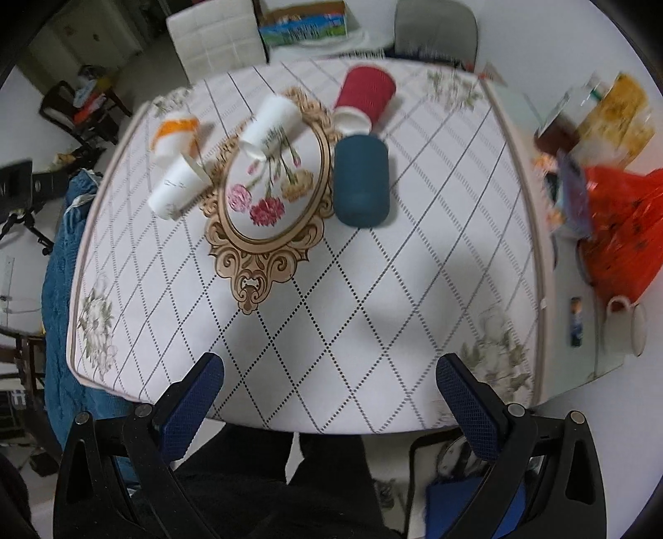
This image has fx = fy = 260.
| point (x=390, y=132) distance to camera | 0.356 meters |
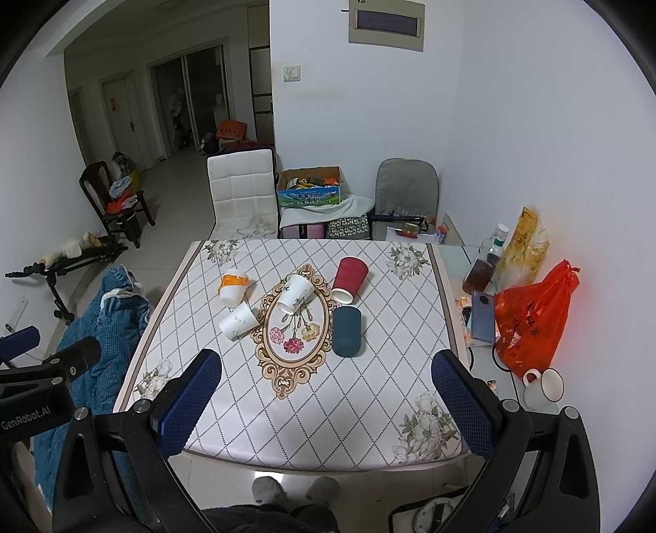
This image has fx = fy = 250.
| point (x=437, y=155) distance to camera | 1.280 meters |
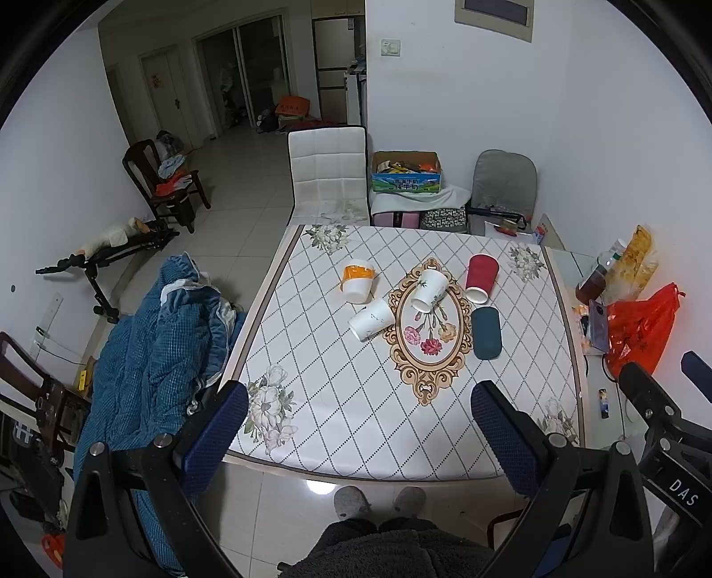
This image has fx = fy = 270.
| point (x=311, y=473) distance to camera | 0.472 meters |
